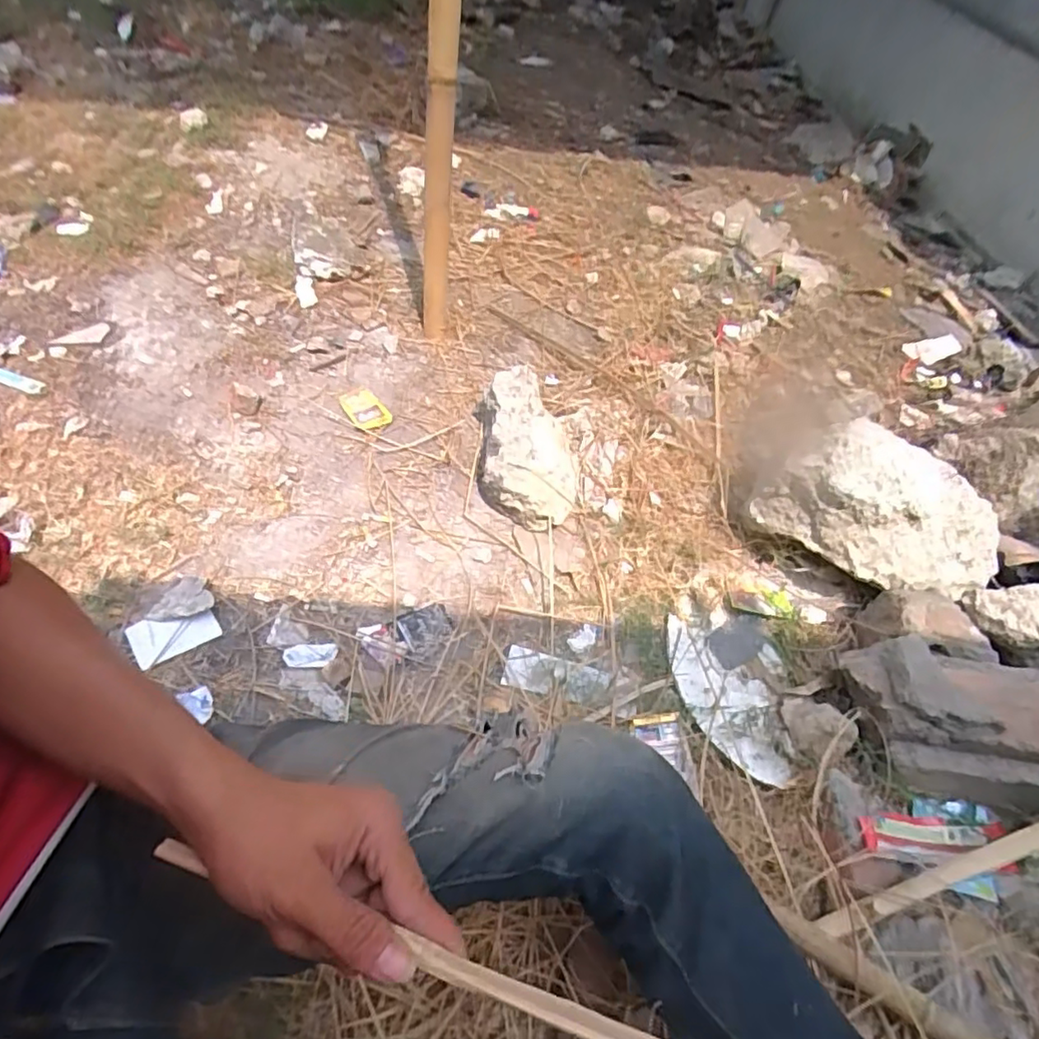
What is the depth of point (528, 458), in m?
0.998
